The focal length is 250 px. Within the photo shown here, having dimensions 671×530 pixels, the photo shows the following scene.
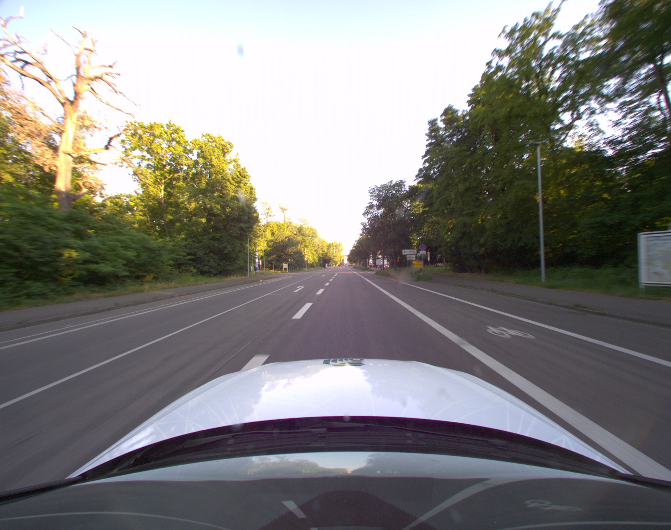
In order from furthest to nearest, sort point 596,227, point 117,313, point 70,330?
point 596,227, point 117,313, point 70,330

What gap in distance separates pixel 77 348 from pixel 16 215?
13.1 metres

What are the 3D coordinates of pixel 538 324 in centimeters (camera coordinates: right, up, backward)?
(517, -156, -656)

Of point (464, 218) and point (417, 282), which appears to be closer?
point (464, 218)

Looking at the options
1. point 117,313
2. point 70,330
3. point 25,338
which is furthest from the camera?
point 117,313

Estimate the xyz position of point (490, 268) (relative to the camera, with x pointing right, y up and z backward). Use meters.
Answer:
(15.78, -0.54, -26.39)

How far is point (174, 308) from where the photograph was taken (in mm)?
11183

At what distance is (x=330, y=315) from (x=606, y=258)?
22832 millimetres

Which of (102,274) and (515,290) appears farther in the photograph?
(102,274)

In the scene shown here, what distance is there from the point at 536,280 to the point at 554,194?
275 inches

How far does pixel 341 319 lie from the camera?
23.5 feet

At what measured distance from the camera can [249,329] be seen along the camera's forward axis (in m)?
6.30

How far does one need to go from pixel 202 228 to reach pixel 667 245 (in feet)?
120

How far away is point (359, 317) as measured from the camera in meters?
7.37

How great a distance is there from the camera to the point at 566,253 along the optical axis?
19905mm

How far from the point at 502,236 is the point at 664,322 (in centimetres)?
1514

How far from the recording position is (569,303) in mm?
9302

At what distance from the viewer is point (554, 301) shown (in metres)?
10.1

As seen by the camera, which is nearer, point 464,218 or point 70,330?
point 70,330

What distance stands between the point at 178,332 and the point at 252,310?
299 centimetres

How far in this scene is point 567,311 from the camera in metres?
8.63

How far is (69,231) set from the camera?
51.7 ft

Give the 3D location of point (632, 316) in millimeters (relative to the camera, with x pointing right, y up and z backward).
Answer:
(8271, -1476, -7118)
